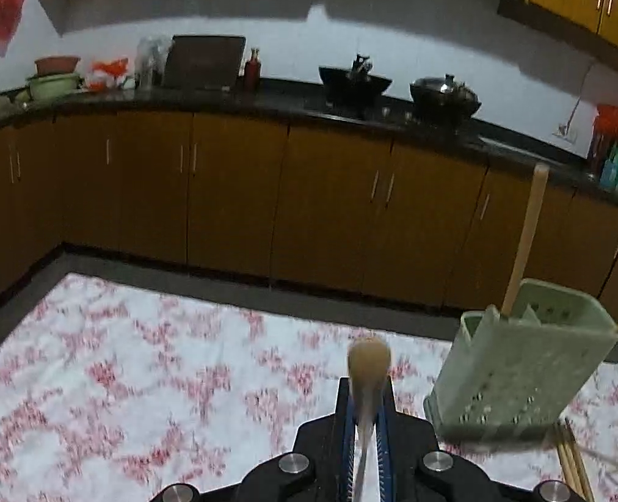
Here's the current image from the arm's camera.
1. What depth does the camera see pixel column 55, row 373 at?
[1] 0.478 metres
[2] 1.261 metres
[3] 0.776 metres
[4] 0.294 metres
[4] 0.294 metres
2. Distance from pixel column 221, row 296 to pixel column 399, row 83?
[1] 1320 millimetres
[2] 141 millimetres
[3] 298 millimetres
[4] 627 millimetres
[1] 1320 millimetres
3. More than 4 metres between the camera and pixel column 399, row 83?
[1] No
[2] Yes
[1] No
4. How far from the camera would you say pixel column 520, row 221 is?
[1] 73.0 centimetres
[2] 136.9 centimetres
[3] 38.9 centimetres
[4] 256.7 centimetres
[2] 136.9 centimetres
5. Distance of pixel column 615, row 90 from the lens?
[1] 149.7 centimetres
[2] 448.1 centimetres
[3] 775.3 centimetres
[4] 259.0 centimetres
[1] 149.7 centimetres
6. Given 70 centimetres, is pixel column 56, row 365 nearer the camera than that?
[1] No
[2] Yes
[2] Yes
